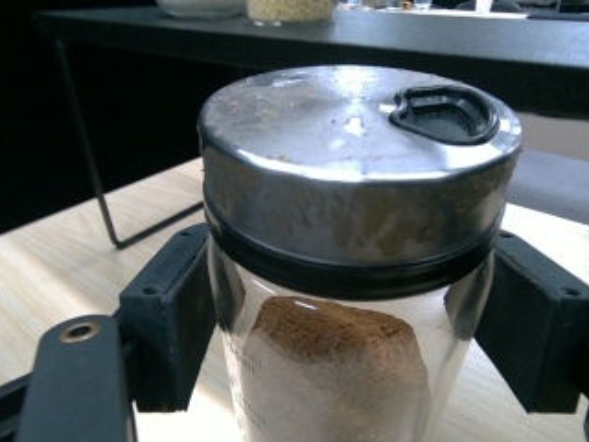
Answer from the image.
Q: How far apart, point to point, are the jar located at <339, 367> and the silver metal lid located at <358, 129>, in inches? Format: JSON
A: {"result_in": 1.3}
Q: Who is nearer to the camera, the spot at pixel <372, 72> or the silver metal lid located at <358, 129>? Format: JSON
A: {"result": "silver metal lid located at <358, 129>"}
Q: Assess if the spot at pixel <133, 116> is at a larger distance from the camera than the jar located at <339, 367>. Format: JSON
A: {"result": true}
Q: Tell me how far into the scene the spot at pixel <359, 43> sits, measured from the camera. Measure in inches. Format: JSON
A: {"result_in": 6.8}
Q: Relative to the camera, is the spot at pixel <109, 201> nearer than the spot at pixel <170, 361>? Format: JSON
A: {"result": false}
Q: Please give distance of the spot at pixel <372, 72> from the spot at pixel <359, 43>. Measure in inches. Format: JSON
A: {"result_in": 4.4}
Q: Camera-to-spot at pixel <308, 116> range, in inches? Format: JSON
A: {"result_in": 2.1}
